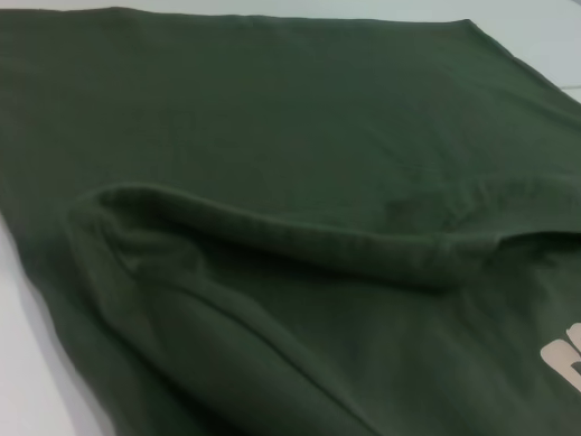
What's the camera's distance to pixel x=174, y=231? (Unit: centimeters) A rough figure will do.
Depth: 29 centimeters.
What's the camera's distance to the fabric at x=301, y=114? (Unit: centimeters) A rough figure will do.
Depth: 44 centimeters.
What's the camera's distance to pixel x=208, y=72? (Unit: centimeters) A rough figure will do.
Depth: 45 centimeters.
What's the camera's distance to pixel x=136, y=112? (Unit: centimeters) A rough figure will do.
Depth: 38 centimeters.
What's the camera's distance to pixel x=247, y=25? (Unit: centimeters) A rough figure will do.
Depth: 53 centimeters.
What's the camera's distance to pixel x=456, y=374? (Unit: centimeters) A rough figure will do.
Depth: 29 centimeters.
